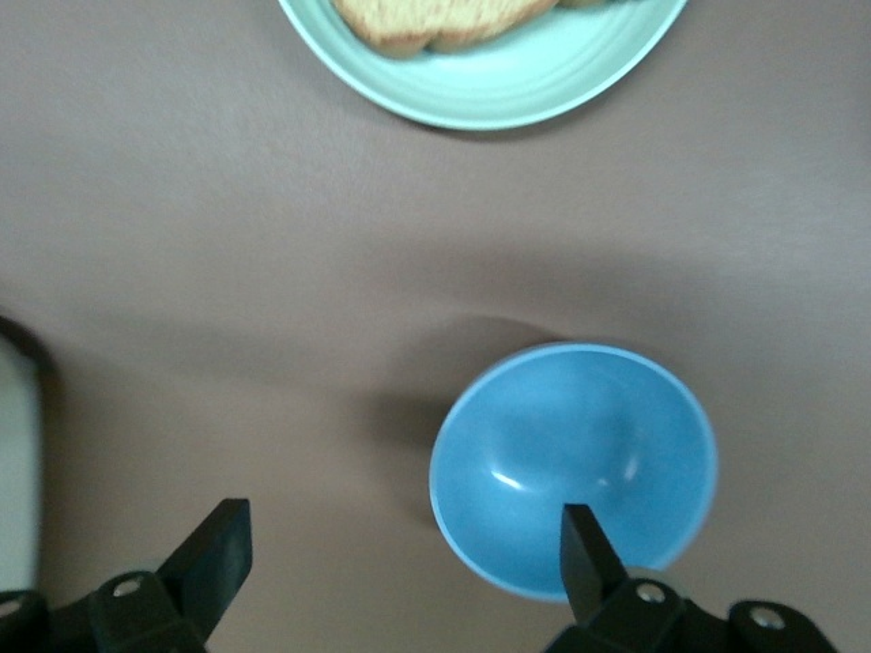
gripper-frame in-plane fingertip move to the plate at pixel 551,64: right 2 inches, then up 7 inches
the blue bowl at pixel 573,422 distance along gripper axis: 5 inches
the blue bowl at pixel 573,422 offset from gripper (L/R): right 3 inches
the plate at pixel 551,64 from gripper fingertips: 9 inches
